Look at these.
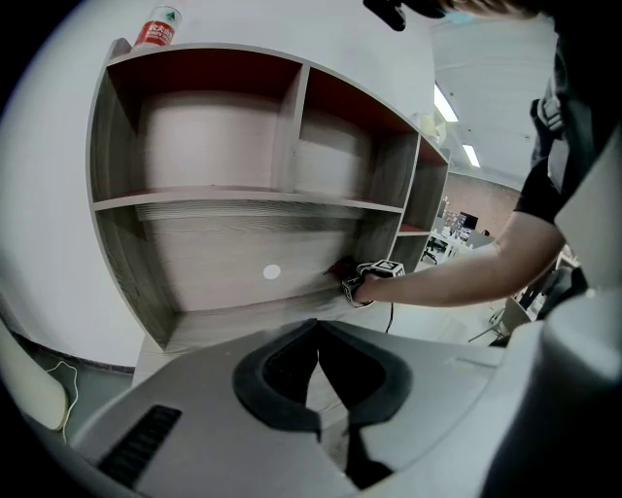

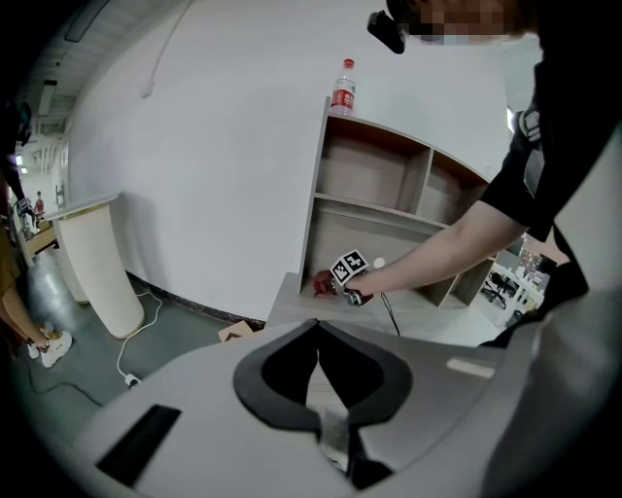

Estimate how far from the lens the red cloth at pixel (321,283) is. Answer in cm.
54.7
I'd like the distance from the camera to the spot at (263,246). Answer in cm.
58.4
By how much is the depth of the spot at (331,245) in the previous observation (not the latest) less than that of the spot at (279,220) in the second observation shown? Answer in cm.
7.4
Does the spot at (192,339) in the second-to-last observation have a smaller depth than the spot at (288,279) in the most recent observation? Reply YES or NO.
YES
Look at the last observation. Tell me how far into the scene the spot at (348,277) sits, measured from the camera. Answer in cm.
40.3
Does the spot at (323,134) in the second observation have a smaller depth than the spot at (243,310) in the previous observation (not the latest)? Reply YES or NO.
YES
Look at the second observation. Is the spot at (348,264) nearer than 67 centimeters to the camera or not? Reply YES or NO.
YES
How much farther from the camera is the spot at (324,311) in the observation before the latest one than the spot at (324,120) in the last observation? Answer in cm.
15.3
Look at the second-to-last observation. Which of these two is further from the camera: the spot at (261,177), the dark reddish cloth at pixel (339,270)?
dark reddish cloth at pixel (339,270)
